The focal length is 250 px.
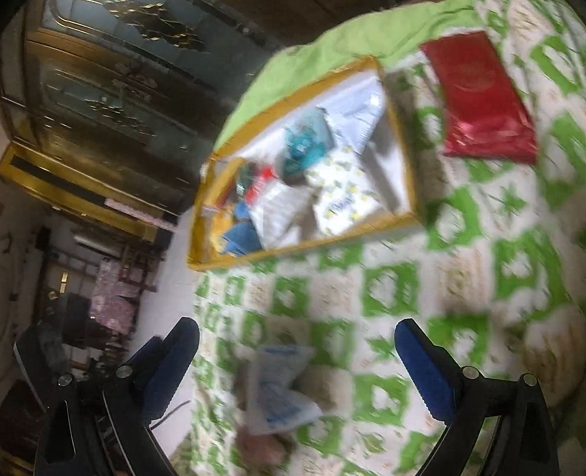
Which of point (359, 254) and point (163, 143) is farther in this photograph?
point (163, 143)

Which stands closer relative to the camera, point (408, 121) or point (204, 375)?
point (408, 121)

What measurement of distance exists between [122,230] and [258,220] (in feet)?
8.922

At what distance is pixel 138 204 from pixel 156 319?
50.20 inches

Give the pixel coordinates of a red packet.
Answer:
[483,102]

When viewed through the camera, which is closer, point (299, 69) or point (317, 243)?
point (317, 243)

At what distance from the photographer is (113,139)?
4.542ft

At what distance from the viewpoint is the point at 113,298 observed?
272.4cm

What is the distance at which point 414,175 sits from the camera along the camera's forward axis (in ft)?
0.459

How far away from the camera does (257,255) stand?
0.676ft

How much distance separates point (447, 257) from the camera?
13.4cm

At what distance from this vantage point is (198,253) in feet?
1.070

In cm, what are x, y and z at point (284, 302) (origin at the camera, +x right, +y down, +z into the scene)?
(-0.8, 6.0, 22.3)

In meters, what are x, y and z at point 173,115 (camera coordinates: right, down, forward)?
(-0.702, -0.733, 1.190)

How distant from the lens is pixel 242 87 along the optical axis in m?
0.994

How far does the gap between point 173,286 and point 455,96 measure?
229.8 cm

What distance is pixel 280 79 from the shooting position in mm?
317

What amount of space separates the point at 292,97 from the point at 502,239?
0.259 m
